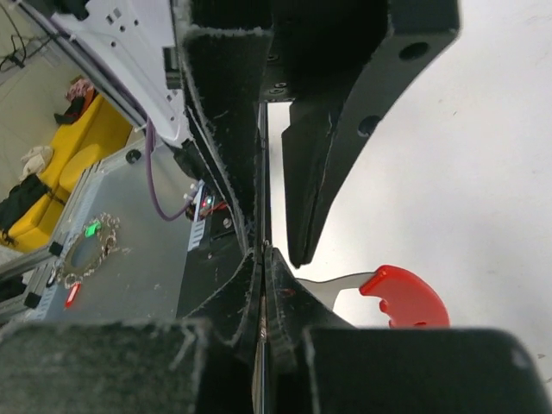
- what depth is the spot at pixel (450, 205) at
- 0.408 m
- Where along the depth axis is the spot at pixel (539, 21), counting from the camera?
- 0.508 m
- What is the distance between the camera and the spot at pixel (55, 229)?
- 0.883 m
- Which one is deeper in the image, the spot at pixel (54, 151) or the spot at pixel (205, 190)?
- the spot at pixel (54, 151)
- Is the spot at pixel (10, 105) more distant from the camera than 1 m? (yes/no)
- yes
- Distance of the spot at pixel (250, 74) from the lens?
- 0.097 m
